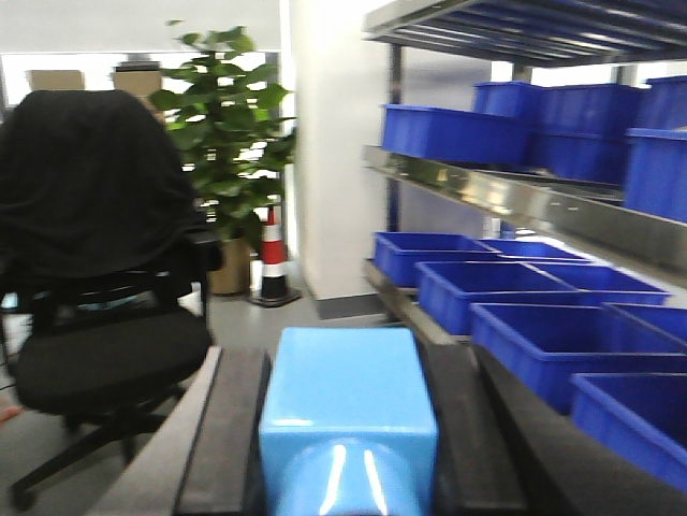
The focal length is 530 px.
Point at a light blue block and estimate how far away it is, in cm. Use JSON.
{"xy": [349, 425], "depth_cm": 8.3}
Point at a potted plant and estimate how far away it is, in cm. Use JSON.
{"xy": [225, 124], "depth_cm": 253.2}
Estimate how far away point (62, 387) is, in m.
1.335
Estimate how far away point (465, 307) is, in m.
1.693
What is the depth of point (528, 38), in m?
1.917
